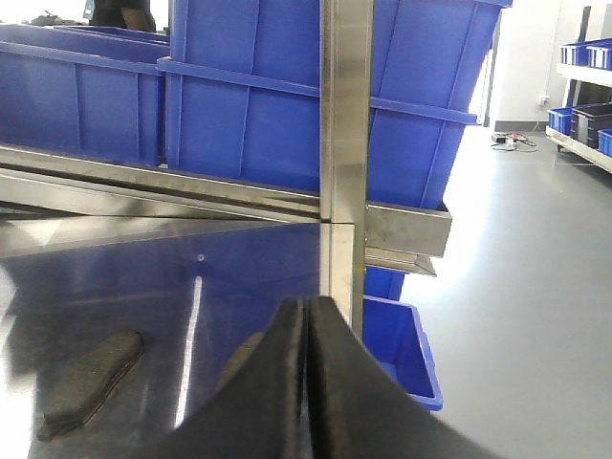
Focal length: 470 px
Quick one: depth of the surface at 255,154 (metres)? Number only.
0.736
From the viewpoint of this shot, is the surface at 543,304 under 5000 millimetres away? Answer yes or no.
yes
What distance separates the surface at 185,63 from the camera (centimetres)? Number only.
68.7
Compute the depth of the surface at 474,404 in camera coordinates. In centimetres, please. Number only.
150.1
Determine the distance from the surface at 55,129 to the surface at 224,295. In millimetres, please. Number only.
508
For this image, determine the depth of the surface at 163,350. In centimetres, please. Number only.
39.9
